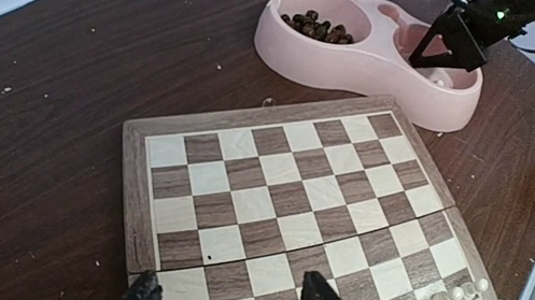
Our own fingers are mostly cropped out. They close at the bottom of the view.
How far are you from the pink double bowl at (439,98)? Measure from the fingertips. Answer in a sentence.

The Euclidean distance from the gripper fingertips to the pink double bowl is 36.2 cm.

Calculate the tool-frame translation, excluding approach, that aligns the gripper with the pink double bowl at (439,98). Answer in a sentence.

Move the gripper 23.4 cm to the right and 5.9 cm down.

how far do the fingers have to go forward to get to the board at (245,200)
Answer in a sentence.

For the fingertips to be even with the board at (245,200), the arm must advance 15.9 cm.

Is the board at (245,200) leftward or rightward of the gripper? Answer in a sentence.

In the photo, the board at (245,200) is found to the right of the gripper.

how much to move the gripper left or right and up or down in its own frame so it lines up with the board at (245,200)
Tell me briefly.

Shift 1.2 cm to the right and 10.0 cm down.

